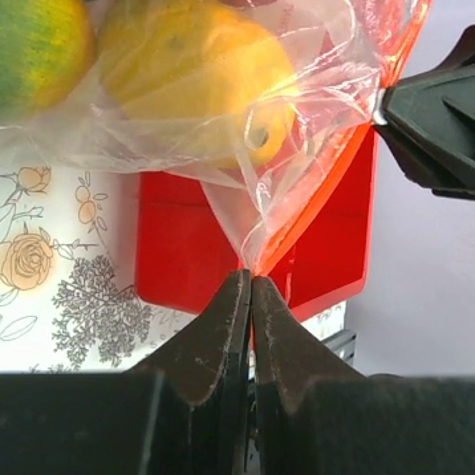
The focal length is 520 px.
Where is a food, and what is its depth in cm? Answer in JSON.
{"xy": [183, 61], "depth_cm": 14.7}
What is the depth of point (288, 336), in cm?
9.6
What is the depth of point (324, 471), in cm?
3.0
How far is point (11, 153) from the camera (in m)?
0.221
